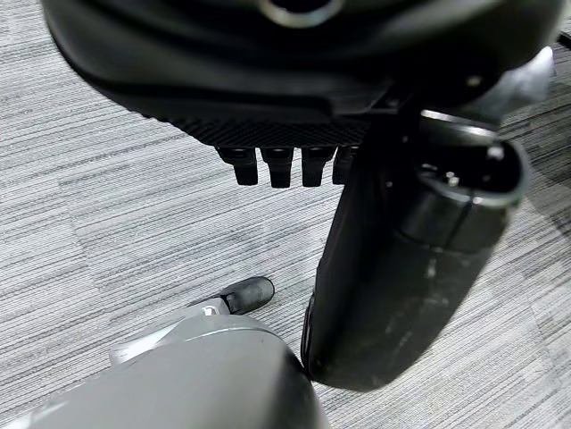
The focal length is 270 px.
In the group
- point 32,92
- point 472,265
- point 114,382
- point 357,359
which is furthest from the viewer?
point 32,92

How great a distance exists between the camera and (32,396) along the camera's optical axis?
0.500 m

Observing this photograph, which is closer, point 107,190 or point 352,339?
point 352,339

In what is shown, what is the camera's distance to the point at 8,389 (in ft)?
1.616

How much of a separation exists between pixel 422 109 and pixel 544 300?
967 millimetres

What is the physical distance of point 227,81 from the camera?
55 millimetres

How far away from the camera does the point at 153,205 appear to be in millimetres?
596

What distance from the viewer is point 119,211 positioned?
0.581 meters

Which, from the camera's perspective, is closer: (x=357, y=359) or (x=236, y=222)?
(x=357, y=359)

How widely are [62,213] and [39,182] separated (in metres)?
0.080

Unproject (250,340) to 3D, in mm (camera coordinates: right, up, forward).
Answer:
(-21, -51, 119)

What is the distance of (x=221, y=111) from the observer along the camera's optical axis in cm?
6.3

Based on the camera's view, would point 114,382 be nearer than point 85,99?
Yes

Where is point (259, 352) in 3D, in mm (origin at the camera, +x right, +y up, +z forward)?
(-16, -53, 112)

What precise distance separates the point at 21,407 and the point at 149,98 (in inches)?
29.60

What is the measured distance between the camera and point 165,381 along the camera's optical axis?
91 millimetres

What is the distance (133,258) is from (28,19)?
0.604m

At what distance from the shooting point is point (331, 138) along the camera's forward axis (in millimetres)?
82

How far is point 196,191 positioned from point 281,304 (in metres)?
0.321

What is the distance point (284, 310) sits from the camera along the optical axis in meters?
0.612

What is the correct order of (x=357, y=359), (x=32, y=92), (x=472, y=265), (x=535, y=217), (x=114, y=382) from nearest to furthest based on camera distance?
(x=472, y=265), (x=357, y=359), (x=114, y=382), (x=32, y=92), (x=535, y=217)

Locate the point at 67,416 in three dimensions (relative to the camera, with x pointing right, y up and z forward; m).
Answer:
(-0.067, -0.056, 0.078)

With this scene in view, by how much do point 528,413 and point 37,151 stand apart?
1304mm
